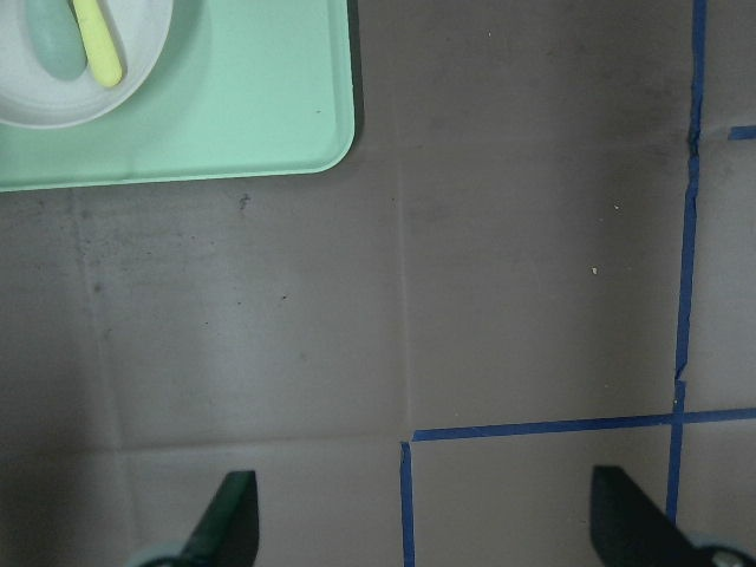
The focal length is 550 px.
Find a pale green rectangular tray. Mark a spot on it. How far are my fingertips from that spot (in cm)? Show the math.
Where the fingertips would meet: pixel (422, 485), depth ~ 16.0 cm
Pale green rectangular tray: pixel (245, 95), depth ~ 41.2 cm
Forward = object depth - fingertip depth = 41.2 - 16.0 = 25.2 cm
Right of the fingertips ~ -11.7 cm
Down from the fingertips ~ -19.9 cm
Straight-line distance = sqrt(forward**2 + right**2 + down**2) = sqrt(25.2**2 + (-11.7)**2 + (-19.9)**2) = 34.2 cm
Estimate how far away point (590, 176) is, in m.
0.432
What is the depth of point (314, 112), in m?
0.415
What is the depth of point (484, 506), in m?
0.491
